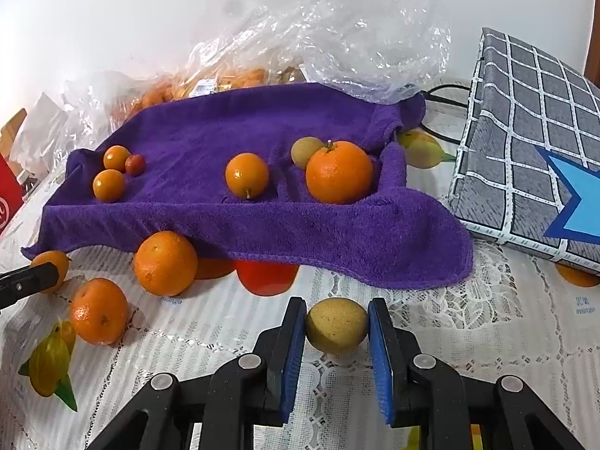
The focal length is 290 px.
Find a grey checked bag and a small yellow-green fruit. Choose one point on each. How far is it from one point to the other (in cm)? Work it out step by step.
Grey checked bag: at (534, 121), depth: about 21.5 cm
Small yellow-green fruit: at (337, 325), depth: about 10.6 cm
Difference in the image plane: about 23.3 cm
Depth difference = 21.5 - 10.6 = 10.9 cm
Distance = sqrt(difference in the image plane^2 + depth difference^2) = sqrt(23.3^2 + 10.9^2) = 25.7 cm
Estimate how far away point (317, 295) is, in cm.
15.0
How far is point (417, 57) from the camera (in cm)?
24.5
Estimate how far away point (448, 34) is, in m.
0.22
